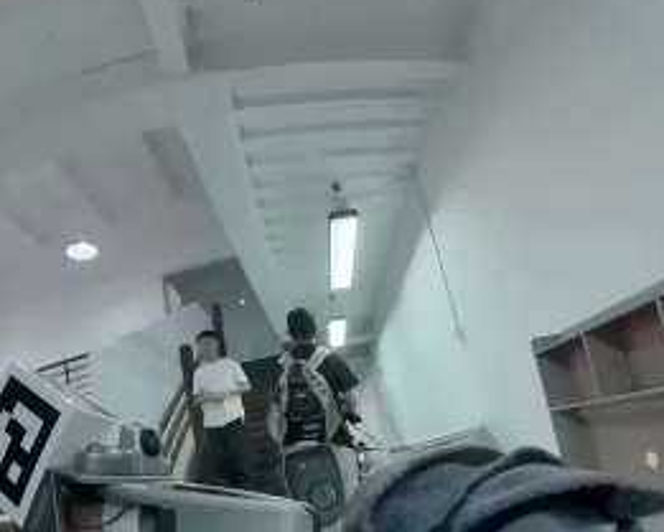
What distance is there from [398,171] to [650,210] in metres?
2.20

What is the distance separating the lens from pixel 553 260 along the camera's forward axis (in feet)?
4.23

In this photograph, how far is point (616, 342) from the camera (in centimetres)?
92.4

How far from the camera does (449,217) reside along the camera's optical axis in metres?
2.31

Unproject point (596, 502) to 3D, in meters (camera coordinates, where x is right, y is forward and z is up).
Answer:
(0.062, 0.065, -0.055)

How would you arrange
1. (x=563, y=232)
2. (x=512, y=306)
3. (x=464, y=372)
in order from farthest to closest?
(x=464, y=372), (x=512, y=306), (x=563, y=232)

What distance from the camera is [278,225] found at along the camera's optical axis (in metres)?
3.27

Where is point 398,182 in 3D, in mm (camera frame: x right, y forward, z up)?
(478, 3038, 646)

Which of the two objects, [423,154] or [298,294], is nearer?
[423,154]

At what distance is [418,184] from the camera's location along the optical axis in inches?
111.59

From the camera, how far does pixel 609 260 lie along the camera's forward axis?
989 mm

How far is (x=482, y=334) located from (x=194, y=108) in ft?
5.97

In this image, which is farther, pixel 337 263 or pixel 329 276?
pixel 329 276

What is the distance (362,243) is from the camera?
363.6 centimetres

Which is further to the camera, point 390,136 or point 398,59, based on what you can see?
point 390,136

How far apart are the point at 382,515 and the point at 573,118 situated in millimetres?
1416

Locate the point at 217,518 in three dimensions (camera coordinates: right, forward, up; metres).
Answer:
(-0.064, 0.168, -0.116)

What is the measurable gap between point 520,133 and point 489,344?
1.04 metres

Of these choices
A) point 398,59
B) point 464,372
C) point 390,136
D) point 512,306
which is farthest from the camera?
point 390,136

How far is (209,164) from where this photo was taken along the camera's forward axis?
2265mm

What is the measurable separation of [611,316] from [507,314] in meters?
0.85

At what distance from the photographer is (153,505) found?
175mm

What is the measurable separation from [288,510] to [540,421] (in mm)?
1604
